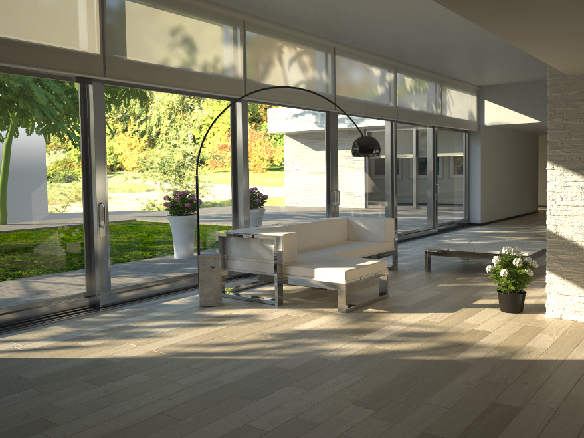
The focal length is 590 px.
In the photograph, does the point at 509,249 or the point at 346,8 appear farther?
the point at 346,8

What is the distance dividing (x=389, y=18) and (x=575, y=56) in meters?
3.50

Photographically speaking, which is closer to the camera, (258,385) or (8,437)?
(8,437)

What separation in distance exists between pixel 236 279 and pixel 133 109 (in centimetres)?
226

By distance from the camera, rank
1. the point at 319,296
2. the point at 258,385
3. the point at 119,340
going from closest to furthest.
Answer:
1. the point at 258,385
2. the point at 119,340
3. the point at 319,296

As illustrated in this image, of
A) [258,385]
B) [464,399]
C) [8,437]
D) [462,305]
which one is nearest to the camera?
[8,437]

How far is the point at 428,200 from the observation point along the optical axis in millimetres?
11215

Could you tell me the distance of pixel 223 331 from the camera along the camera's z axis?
459 cm

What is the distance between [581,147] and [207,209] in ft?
12.5

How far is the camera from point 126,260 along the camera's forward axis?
5719 millimetres

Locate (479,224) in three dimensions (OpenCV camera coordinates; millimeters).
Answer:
(4141, 117, 12922)

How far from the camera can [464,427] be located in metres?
2.80

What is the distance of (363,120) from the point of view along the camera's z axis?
354 inches

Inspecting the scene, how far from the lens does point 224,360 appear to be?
3887mm

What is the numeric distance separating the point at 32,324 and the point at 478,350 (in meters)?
3.57

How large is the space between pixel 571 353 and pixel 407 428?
168 cm

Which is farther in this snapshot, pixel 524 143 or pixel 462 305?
pixel 524 143

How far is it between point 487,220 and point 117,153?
9800 mm

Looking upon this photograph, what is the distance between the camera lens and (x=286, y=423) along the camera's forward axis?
289 cm

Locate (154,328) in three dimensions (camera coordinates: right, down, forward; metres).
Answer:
(-1.09, 0.87, 4.73)

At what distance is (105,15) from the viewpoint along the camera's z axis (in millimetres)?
5248

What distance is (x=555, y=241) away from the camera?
474cm

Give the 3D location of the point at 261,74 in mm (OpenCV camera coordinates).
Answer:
(-361, -1709, 6956)
